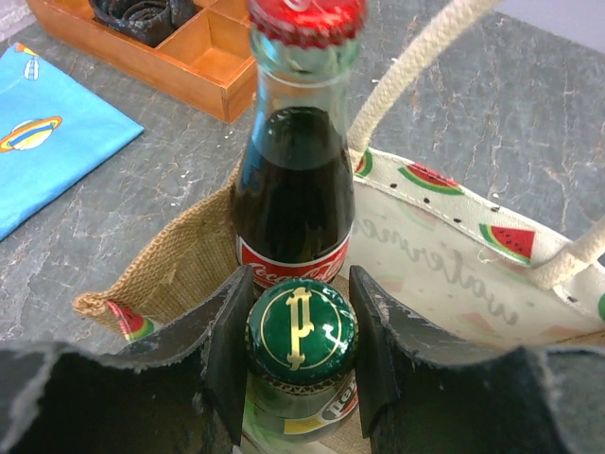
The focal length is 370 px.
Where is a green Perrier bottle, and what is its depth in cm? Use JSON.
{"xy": [301, 331], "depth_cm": 10.1}
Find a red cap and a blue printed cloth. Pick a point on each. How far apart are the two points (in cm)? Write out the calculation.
Red cap: pixel (319, 24), depth ≈ 7.9 cm
Blue printed cloth: pixel (60, 130), depth ≈ 34.5 cm
Offset across the image ≈ 24.2 cm
Depth offset = 34.5 - 7.9 = 26.6 cm
Total distance = √(offset across the image² + depth offset²) = √(24.2² + 26.6²) = 36.0 cm
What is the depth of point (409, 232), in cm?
20.5
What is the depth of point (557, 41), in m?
0.486
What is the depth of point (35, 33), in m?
0.417
